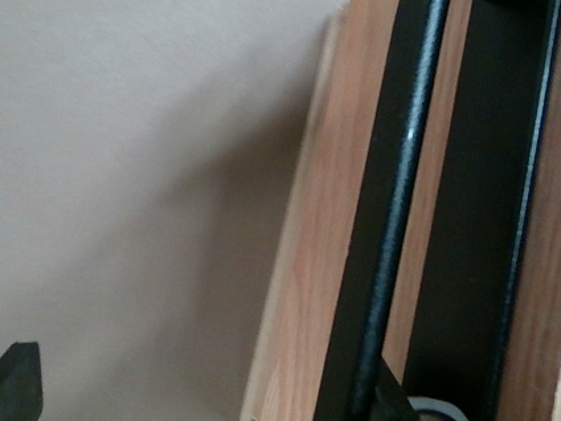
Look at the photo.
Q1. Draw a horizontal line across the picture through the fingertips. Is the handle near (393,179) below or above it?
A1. above

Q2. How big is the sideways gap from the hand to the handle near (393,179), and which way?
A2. right 51 mm

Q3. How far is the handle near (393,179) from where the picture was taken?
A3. 119 mm

